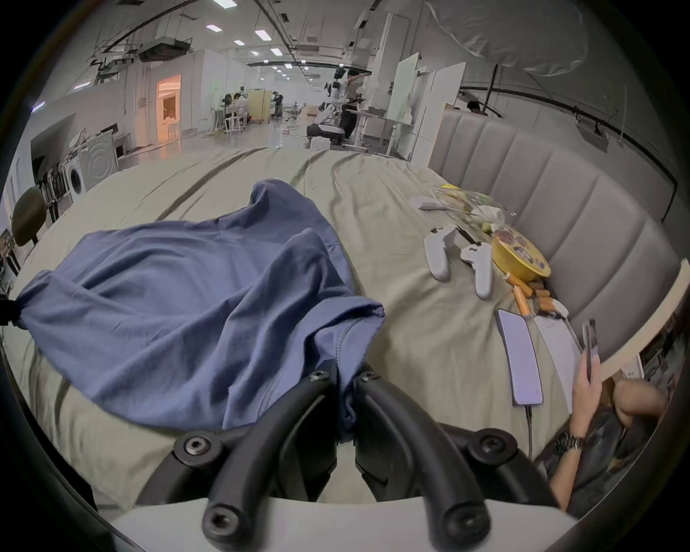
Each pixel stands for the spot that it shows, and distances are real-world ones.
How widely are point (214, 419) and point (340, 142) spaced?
410.1cm

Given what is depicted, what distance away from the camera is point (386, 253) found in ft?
1.08

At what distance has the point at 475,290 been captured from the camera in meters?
0.30

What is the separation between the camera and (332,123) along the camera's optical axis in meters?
3.19

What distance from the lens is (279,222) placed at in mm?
299

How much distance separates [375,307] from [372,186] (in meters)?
0.48

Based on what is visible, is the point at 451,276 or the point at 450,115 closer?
the point at 451,276

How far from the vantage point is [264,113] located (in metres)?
4.75

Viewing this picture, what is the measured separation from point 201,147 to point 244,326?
4.79 metres

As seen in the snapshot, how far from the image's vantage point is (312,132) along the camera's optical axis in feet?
10.14

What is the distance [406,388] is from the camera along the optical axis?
0.18 m

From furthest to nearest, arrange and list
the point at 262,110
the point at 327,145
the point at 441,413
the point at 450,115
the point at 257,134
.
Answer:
the point at 262,110, the point at 257,134, the point at 327,145, the point at 450,115, the point at 441,413

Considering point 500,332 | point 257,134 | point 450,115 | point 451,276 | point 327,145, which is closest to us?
point 500,332

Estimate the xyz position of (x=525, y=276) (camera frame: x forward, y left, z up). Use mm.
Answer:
(323, -383, -1)

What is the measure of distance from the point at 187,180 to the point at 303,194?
0.38 m

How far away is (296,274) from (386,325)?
11.8 cm

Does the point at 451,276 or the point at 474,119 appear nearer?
the point at 451,276

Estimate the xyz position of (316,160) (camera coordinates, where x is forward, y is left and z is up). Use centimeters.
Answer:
(65.4, 10.5, 41.7)

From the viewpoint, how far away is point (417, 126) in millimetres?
2640

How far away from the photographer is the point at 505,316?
0.26 m

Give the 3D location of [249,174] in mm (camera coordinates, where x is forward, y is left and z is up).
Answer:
(486, 267, 285)

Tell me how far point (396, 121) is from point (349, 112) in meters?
0.91

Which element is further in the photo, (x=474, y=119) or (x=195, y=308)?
(x=474, y=119)
